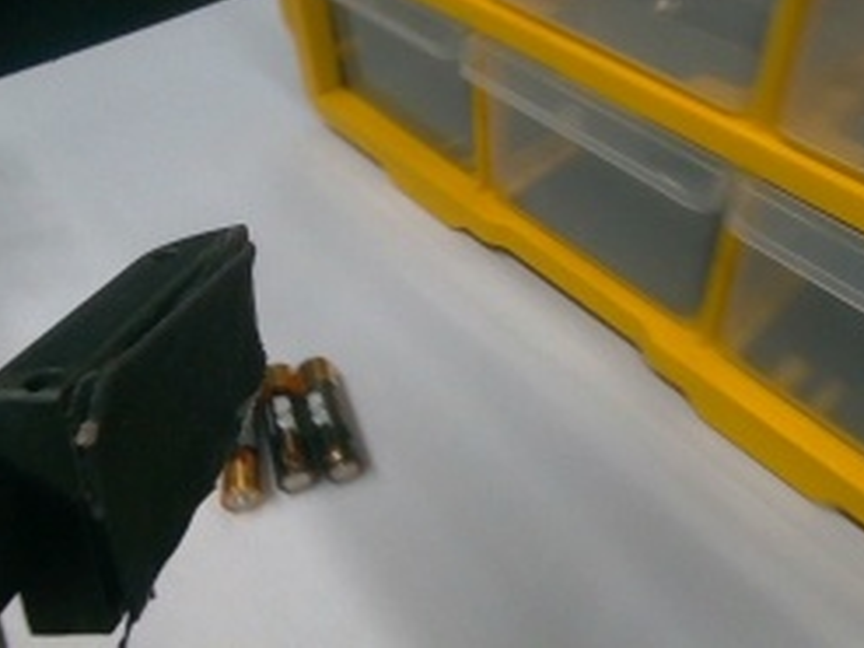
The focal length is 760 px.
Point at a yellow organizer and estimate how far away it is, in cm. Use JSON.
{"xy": [676, 54], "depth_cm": 22.7}
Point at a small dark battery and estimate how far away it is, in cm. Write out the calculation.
Location: (337, 446)
Edges: (311, 359), (346, 480)
Apparent size = √((346 − 311)² + (480 − 359)²) = 126 px
Physical size ≈ 4.9 cm
Distance = focal length × physical size ÷ apparent size = 760 × 4.9 ÷ 126 = 29.6 cm
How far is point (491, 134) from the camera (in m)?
0.319
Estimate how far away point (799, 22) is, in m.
0.193
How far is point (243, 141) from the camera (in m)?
0.422
